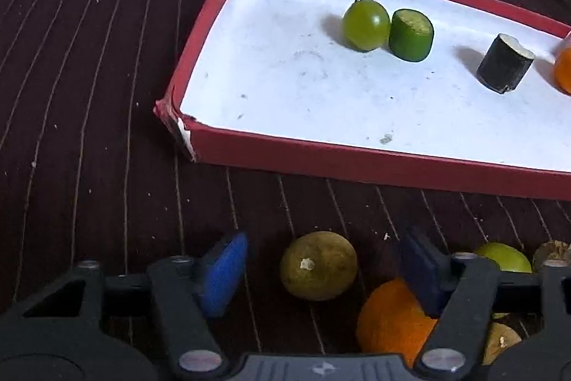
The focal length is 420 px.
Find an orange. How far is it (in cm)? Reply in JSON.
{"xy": [392, 319], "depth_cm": 13.3}
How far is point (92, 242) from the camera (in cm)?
15.2
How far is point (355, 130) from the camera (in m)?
0.231
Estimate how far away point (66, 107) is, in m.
0.196
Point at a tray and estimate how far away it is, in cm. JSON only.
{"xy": [382, 161], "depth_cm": 18.5}
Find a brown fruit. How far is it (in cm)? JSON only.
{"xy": [318, 265], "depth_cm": 14.8}
